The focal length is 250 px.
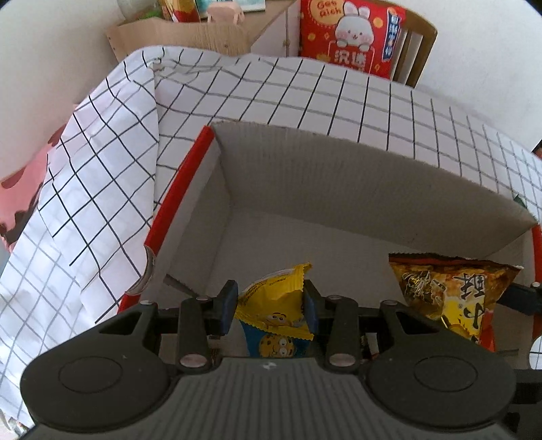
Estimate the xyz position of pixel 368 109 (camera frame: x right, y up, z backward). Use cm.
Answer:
(13.9, 16.2, -30.7)

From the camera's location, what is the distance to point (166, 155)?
11.39 inches

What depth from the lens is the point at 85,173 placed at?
0.848 ft

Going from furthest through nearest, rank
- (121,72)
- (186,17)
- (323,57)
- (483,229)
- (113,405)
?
(323,57) → (186,17) → (121,72) → (483,229) → (113,405)

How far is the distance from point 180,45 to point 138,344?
1.656ft

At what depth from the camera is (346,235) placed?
231 millimetres

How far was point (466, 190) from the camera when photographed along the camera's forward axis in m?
0.136

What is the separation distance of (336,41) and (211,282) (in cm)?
80.8

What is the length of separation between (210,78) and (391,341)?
0.397m

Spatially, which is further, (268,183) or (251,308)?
(268,183)

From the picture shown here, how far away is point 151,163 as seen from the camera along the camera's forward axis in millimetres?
283

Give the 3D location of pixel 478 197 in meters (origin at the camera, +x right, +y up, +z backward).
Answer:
(0.152, 0.020, -0.136)

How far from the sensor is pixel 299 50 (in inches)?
27.86

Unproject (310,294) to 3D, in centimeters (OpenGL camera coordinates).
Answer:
(1.9, -3.1, -11.3)

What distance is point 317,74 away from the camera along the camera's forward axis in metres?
0.344

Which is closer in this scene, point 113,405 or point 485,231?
point 113,405

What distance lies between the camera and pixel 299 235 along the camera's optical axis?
23.4 cm

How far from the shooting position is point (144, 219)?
248 mm

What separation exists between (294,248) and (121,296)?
0.174 m

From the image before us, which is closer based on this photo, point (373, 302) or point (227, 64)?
point (373, 302)

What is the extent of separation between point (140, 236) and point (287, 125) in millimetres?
214

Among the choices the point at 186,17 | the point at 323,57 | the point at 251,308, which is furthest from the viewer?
the point at 323,57

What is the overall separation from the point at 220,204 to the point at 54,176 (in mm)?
268
